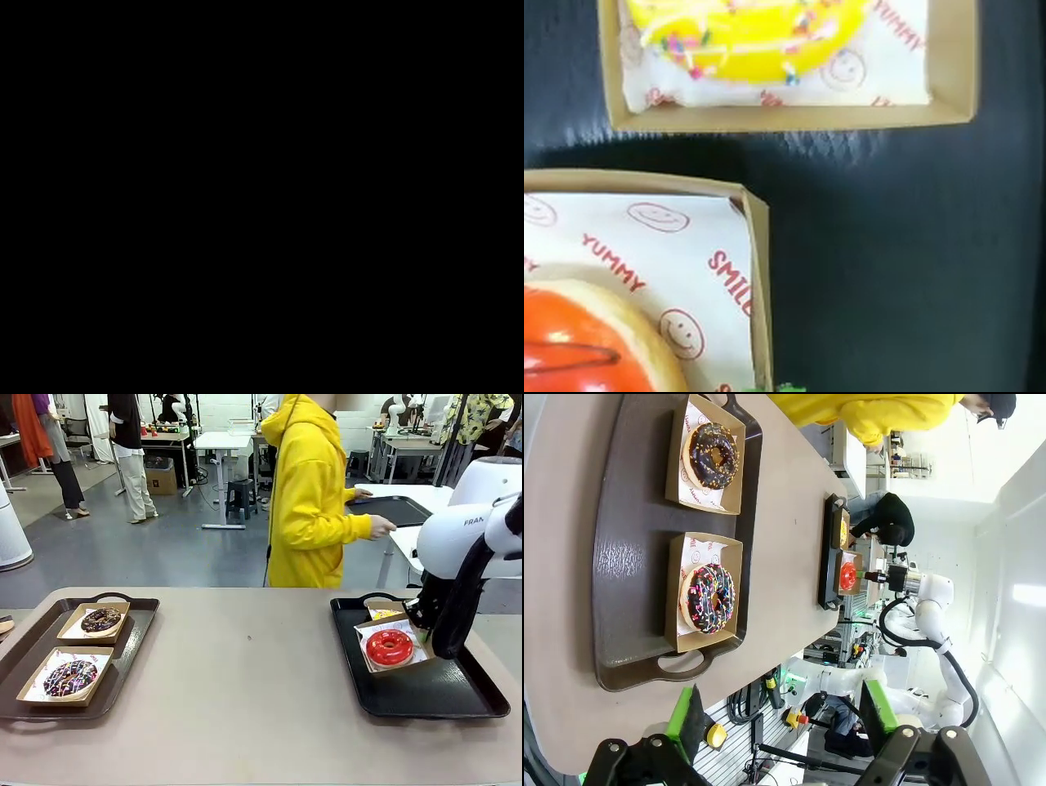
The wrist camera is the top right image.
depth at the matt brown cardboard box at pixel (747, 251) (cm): 16
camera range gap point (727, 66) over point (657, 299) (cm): 3
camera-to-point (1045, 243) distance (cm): 24
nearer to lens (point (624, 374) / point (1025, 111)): point (624, 374)
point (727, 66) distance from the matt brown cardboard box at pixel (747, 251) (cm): 7
